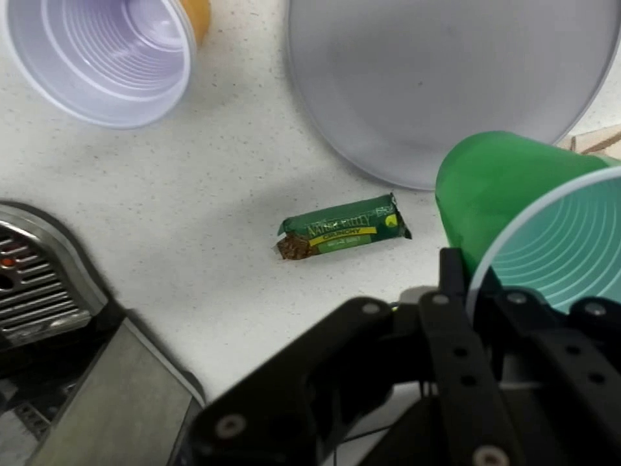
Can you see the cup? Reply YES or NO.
YES.
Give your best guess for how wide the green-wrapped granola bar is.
0.042 m.
